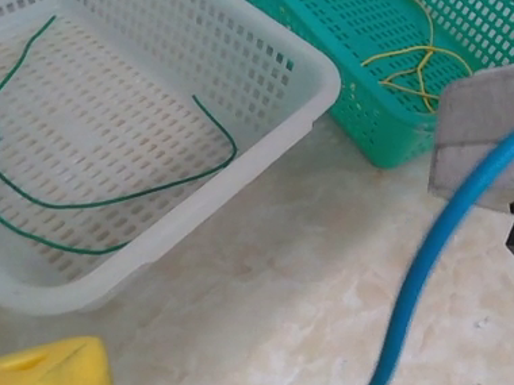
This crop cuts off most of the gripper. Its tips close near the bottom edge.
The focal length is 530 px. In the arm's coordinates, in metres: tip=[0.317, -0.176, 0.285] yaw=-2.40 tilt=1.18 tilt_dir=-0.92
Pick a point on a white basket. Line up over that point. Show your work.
White basket: at (100, 122)
Going straight down, the gripper lands: below the image
Gap right in the image ≈ -0.153 m
Gap up in the image ≈ 0.285 m
Image right, in the arm's axes = (cos(yaw), sin(yaw)) = (cos(-2.40), sin(-2.40)) = (-0.737, -0.675)
Image up, in the arm's axes = (-sin(yaw), cos(yaw)) = (0.675, -0.737)
Move = gap right · image right + gap up · image up = -0.153 · (-0.737, -0.675) + 0.285 · (0.675, -0.737) = (0.305, -0.107) m
Goal = tip + move = (0.317, -0.176) + (0.305, -0.107) = (0.622, -0.283) m
Distance to move = √(0.305² + (-0.107)²) = 0.323 m
Lined up before moving (within 0.02 m)? 0.323 ≥ 0.02, so no
